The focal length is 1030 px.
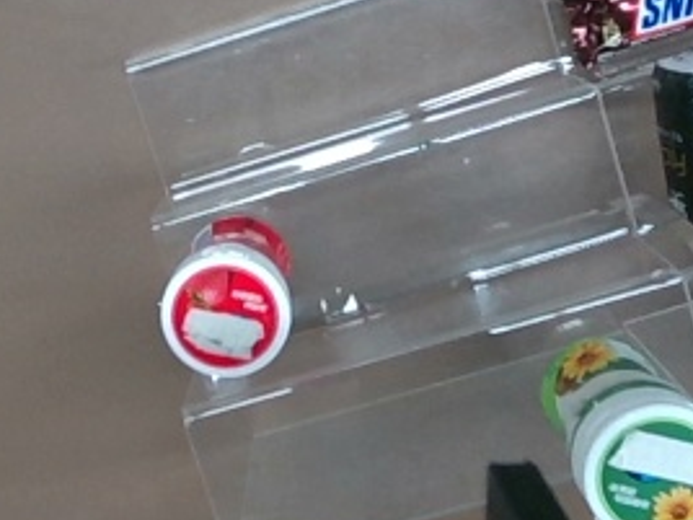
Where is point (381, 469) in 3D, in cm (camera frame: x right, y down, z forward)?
(1.7, 10.3, 53.4)

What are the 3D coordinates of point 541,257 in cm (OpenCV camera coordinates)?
(11.1, -0.2, 60.0)

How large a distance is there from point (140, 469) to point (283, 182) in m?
0.197

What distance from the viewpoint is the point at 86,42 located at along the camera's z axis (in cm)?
56.5

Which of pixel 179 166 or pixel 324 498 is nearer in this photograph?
pixel 324 498

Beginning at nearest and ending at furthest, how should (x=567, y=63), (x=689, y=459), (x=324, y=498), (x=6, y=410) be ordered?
(x=689, y=459)
(x=324, y=498)
(x=567, y=63)
(x=6, y=410)

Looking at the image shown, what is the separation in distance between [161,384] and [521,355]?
20.9 centimetres

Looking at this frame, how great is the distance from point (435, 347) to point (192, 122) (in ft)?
0.611

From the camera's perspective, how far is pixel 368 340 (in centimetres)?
59.3

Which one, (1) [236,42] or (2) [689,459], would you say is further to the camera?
(1) [236,42]

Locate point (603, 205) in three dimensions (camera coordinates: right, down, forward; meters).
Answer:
(0.145, -0.032, 0.596)

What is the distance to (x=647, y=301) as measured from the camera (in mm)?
522

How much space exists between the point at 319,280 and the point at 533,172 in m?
0.138

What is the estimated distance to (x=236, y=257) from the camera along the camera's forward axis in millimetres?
412

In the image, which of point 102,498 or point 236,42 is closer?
point 236,42

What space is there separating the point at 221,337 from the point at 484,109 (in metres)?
0.230

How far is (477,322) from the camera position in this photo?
1.910 ft

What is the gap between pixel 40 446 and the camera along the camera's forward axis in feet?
2.055

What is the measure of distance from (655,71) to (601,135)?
0.246ft

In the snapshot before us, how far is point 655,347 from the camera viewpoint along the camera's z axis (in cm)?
47.4

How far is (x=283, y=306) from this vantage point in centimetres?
42.3

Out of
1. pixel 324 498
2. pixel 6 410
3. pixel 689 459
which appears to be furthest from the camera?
pixel 6 410

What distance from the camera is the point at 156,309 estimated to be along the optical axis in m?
0.608
